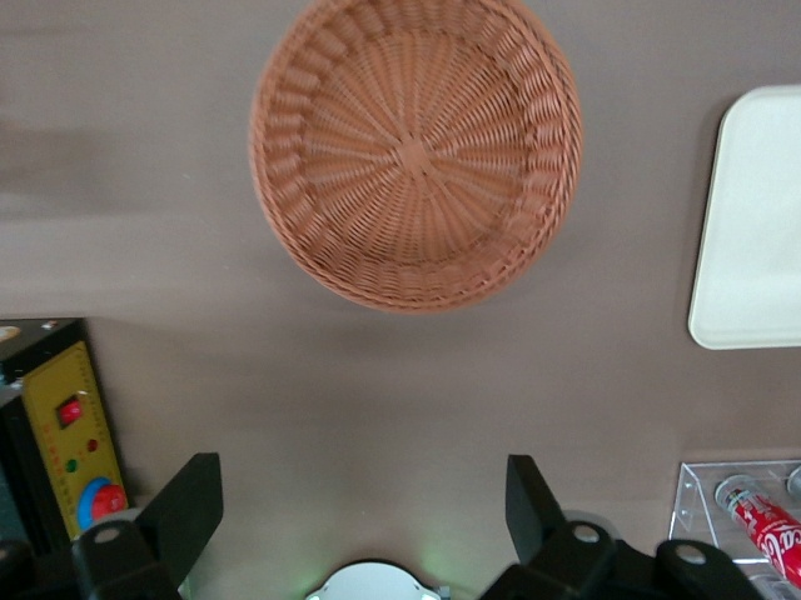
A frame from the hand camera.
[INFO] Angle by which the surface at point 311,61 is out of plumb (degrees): 33°
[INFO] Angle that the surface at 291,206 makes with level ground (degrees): 60°
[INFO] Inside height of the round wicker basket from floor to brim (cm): 4.6 cm
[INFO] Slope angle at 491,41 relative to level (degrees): 59°
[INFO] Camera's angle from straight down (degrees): 19°
